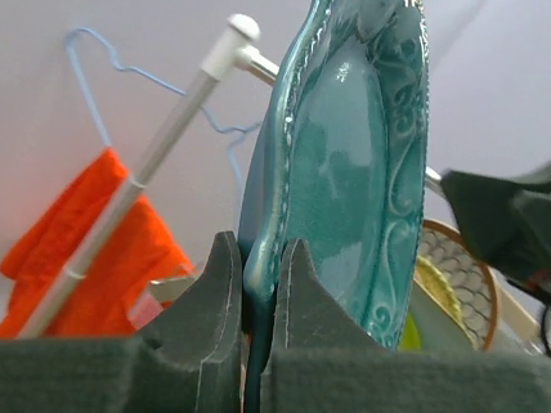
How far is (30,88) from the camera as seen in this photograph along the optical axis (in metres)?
0.567

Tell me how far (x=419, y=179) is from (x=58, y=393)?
249 mm

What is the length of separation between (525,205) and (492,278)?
1.069ft

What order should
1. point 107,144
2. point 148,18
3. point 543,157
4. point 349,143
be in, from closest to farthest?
point 349,143
point 148,18
point 107,144
point 543,157

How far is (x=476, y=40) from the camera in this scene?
983 millimetres

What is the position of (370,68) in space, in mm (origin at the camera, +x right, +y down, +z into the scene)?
(41, -60, 215)

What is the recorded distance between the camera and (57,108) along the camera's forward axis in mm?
602

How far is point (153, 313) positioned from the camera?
386 mm

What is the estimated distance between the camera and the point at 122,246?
0.563 meters

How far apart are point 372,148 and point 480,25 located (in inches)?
35.31

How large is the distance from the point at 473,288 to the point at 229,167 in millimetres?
441

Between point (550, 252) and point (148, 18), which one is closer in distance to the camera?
point (550, 252)

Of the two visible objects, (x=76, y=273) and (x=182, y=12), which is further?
(x=182, y=12)

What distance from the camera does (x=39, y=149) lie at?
2.045 feet

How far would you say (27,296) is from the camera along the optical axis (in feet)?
2.055

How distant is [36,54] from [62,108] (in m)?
0.076

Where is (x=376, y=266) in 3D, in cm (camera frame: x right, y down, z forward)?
(5.1, 3.0, 25.5)

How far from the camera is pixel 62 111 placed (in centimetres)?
60.9

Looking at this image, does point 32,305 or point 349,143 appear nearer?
point 349,143

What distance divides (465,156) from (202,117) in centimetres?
54.5

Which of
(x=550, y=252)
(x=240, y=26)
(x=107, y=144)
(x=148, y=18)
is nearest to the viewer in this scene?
(x=550, y=252)

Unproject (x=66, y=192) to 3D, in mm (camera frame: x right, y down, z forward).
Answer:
(-244, -17, 593)

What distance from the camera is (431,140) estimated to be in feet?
3.399
